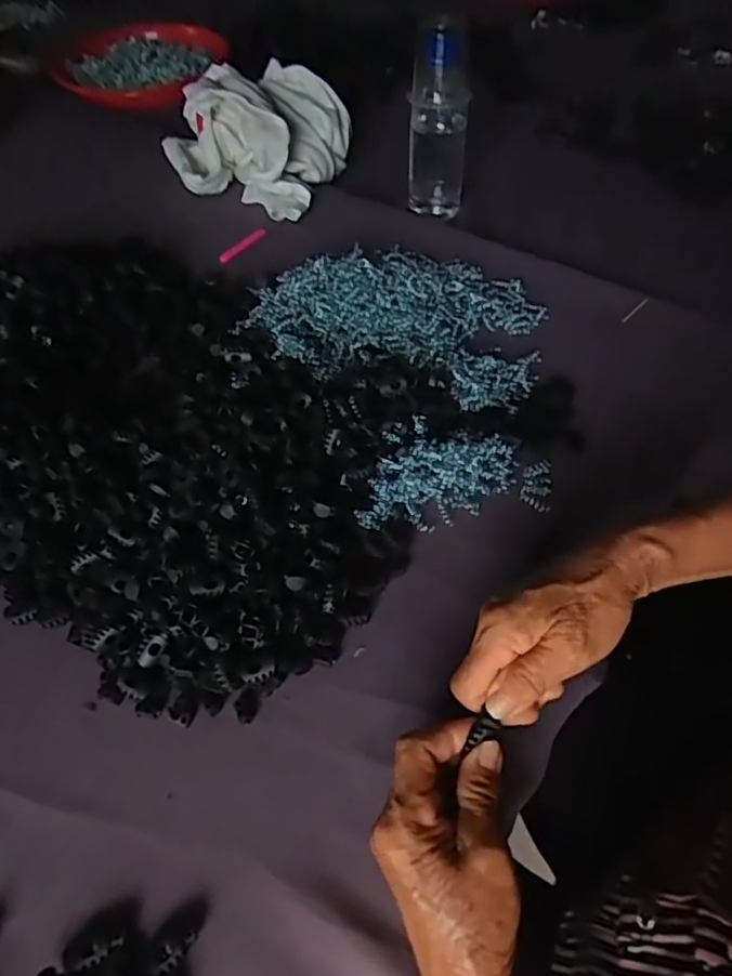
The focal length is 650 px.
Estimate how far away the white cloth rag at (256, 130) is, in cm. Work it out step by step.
Edges: (161, 142), (349, 142)
Real size ≈ 21.1 cm
Size in the image = 349 − 161 = 188 px
Depth = focal length × real size / size in the image = 650 × 21.1 / 188 = 73.0 cm
